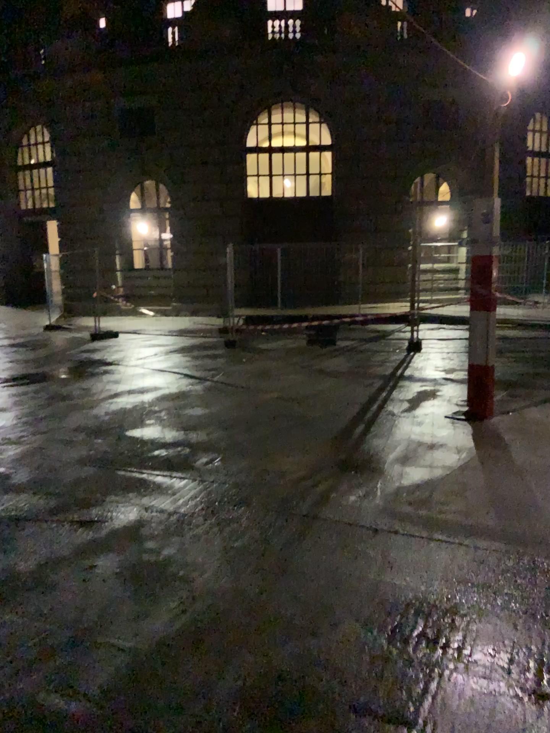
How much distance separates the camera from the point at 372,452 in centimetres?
459

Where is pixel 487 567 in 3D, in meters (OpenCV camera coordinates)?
(0.99, 0.97, 2.84)

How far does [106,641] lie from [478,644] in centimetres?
139

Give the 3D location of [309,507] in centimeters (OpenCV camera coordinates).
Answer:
(21, 87, 358)

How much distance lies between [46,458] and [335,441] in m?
2.20

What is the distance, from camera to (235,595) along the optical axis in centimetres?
261

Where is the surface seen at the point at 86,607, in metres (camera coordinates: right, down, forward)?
(-0.77, 1.03, 2.52)

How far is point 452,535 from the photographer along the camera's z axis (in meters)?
3.18

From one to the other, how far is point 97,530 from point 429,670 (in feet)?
6.16

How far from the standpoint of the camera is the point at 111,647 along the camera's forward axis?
225cm

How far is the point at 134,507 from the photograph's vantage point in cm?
357

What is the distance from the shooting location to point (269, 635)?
7.62ft

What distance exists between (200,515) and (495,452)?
2.37 m

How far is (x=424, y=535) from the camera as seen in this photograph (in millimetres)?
3182

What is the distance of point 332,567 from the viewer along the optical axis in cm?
285

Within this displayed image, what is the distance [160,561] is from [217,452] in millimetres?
1715

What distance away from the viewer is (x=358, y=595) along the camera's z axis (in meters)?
2.60
